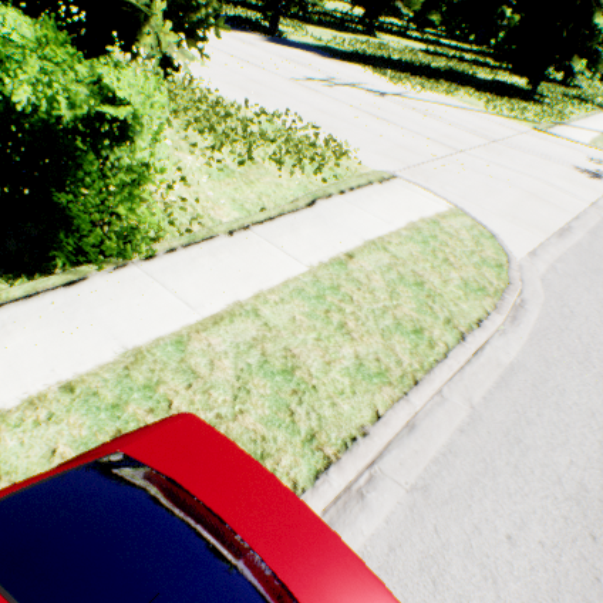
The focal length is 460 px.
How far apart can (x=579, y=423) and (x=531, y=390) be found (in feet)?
1.75

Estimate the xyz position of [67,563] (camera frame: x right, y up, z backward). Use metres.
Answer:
(-0.72, -0.81, -1.26)

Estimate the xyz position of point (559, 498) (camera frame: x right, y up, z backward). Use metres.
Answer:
(2.19, -1.70, -3.90)

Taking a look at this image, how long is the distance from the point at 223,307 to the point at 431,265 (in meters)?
3.29

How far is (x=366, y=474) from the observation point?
361 cm

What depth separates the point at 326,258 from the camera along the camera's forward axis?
6126 mm

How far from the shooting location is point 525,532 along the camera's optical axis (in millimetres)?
3527

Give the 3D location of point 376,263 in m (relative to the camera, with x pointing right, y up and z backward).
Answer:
(0.98, 0.47, -6.30)

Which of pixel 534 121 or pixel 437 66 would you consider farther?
pixel 437 66

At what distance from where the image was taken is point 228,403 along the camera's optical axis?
3.71m

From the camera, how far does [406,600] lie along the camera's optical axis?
2856 mm

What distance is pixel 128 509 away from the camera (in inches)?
62.4

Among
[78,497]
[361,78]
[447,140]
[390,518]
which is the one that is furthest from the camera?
[361,78]

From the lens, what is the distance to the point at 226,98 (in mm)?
11571

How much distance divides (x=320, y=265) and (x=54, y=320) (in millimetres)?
3203

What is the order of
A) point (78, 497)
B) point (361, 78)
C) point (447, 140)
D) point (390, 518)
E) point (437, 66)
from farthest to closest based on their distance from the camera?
point (437, 66)
point (361, 78)
point (447, 140)
point (390, 518)
point (78, 497)

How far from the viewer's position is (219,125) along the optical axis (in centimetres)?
973

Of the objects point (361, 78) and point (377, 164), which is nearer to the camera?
point (377, 164)

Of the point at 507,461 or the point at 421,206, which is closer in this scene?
the point at 507,461

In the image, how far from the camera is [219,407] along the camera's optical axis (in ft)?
12.0

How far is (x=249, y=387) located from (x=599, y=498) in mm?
3203

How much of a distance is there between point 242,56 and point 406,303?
538 inches

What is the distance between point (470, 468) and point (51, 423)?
3.43 metres
